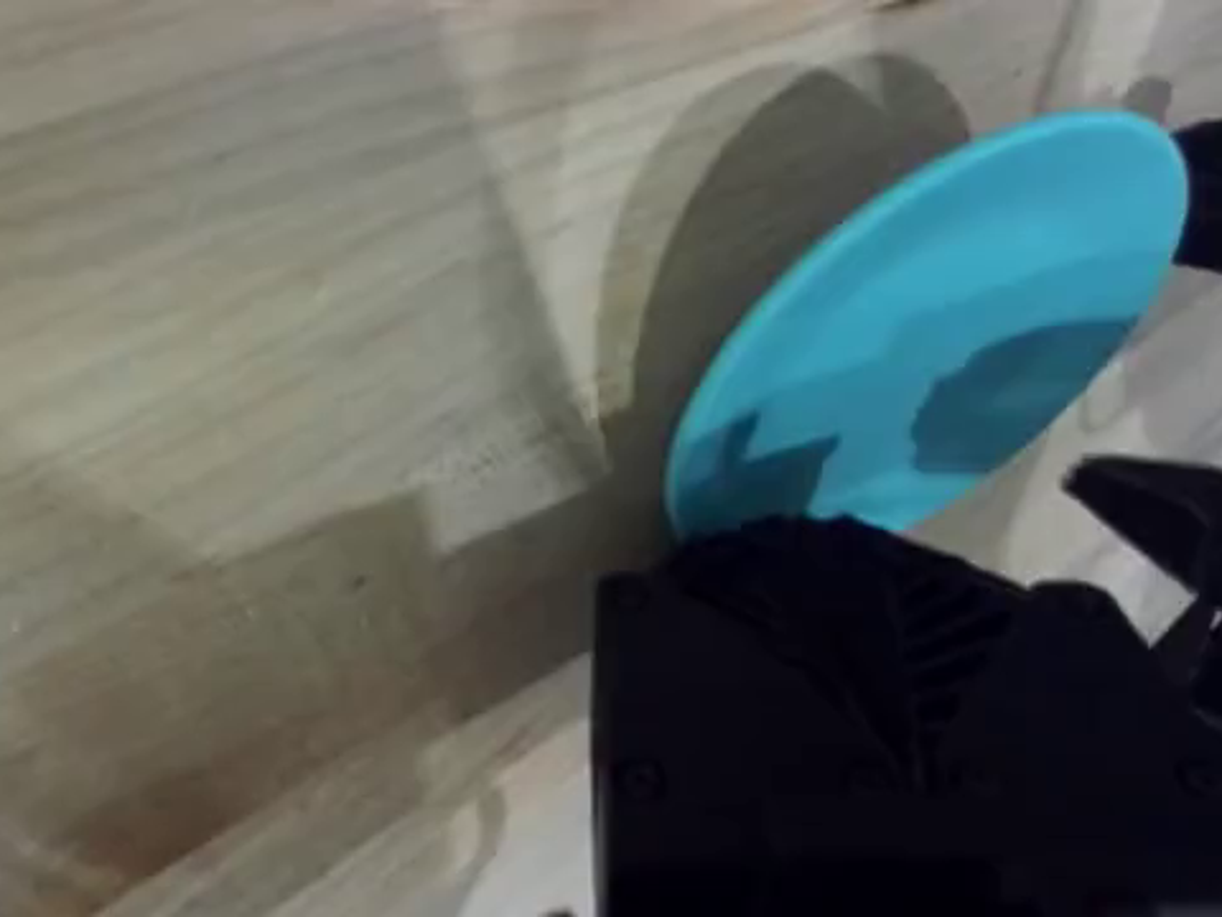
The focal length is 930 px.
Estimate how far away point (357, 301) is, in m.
0.128
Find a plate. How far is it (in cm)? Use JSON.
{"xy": [935, 332], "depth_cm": 19.0}
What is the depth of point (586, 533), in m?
0.177
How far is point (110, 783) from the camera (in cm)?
13.2
